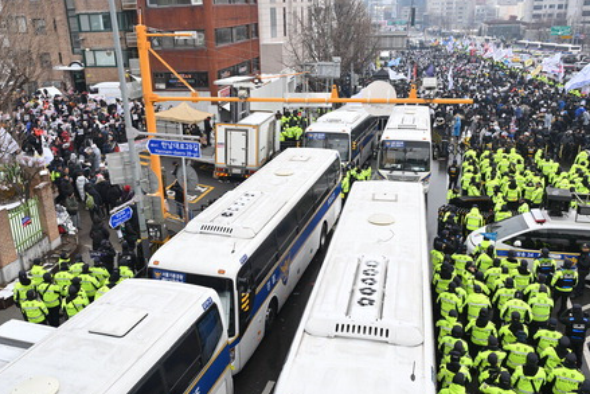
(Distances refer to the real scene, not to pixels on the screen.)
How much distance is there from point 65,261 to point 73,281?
3.63 feet

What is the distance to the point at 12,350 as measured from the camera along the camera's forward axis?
319 inches

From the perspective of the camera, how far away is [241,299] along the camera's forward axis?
30.2 ft

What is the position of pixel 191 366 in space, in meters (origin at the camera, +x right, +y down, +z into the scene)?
(-1.51, 2.46, 7.35)

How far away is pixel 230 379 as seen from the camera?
349 inches

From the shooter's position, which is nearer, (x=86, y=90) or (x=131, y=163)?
(x=131, y=163)

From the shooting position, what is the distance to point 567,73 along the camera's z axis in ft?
174

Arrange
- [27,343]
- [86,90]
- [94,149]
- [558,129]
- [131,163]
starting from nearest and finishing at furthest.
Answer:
1. [27,343]
2. [131,163]
3. [94,149]
4. [558,129]
5. [86,90]

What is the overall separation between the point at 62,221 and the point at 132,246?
14.5 ft

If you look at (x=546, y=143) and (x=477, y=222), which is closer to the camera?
(x=477, y=222)

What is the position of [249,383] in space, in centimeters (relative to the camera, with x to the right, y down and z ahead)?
(-91, 369, 1005)

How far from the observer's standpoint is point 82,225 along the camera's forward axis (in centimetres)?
1801

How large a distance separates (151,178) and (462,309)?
24.3 feet

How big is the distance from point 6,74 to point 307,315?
11.9 metres

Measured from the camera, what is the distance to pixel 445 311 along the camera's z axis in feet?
31.2

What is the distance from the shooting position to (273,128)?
2391 cm

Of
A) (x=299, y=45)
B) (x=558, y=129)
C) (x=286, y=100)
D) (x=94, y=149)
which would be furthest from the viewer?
(x=299, y=45)

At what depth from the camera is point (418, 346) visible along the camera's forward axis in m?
6.97

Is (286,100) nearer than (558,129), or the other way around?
(286,100)

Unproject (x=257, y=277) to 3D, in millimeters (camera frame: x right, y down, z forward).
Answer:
(-754, 1597, 10073)

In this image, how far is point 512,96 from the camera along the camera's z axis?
117 ft

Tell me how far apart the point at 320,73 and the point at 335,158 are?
672 cm

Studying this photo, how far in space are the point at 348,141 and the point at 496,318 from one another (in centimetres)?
1147
